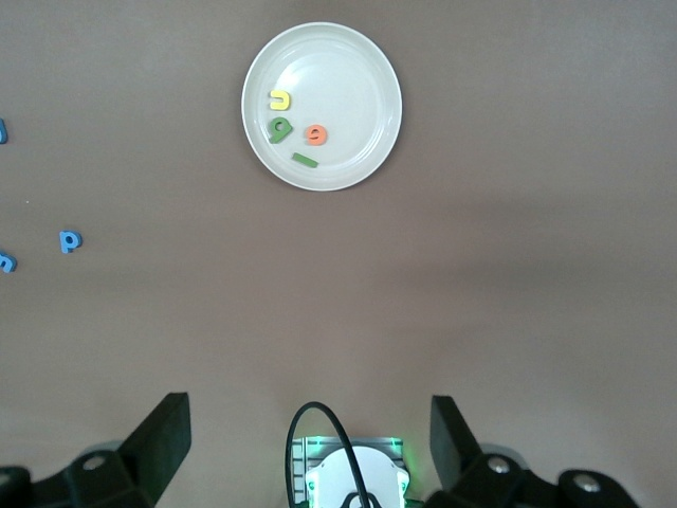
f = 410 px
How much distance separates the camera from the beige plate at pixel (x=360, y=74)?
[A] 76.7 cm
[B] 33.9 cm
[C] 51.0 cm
C
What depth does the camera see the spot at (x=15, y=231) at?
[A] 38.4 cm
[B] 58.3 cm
B
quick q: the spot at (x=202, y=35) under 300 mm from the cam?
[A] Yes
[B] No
B
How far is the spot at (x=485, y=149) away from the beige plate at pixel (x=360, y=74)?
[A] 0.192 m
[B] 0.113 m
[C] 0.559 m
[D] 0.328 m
A
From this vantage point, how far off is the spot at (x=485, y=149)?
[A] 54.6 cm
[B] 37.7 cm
A
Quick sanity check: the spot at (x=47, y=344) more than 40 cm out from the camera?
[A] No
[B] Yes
B
